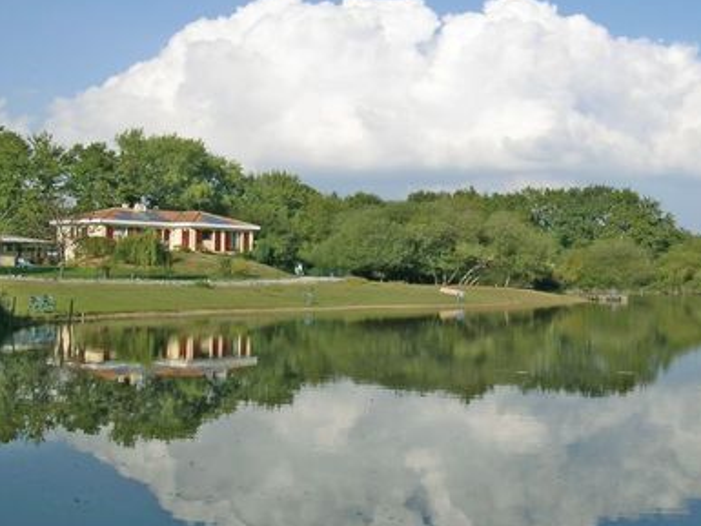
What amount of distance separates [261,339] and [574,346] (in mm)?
13304

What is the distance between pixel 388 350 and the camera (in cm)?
4032

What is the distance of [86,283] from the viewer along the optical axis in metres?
63.0

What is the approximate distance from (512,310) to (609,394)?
50.1m

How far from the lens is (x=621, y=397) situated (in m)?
27.2

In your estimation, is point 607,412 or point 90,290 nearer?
point 607,412

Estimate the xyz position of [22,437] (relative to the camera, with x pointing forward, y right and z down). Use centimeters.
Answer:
(2016, -614, 330)

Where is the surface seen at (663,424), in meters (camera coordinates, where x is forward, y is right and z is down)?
(22.57, 6.99, 3.62)

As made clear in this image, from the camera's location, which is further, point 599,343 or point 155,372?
point 599,343

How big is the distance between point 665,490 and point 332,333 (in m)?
32.0

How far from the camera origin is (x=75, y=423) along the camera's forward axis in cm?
2201

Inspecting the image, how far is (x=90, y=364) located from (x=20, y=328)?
14375 millimetres

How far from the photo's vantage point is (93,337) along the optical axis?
42.0 metres

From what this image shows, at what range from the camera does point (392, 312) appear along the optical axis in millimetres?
68642

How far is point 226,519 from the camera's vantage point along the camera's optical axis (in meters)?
14.1

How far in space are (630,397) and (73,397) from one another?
14179 millimetres

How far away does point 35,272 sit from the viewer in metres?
72.6

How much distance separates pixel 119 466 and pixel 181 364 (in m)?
15.9

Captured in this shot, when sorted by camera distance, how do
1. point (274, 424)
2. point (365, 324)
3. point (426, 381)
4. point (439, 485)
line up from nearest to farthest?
point (439, 485), point (274, 424), point (426, 381), point (365, 324)

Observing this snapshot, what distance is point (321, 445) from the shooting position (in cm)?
1969

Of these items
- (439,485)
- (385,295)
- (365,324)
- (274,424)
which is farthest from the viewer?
(385,295)

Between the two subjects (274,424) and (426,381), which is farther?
(426,381)

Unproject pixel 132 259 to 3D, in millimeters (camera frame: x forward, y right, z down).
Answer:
(76958, -15737, -254)
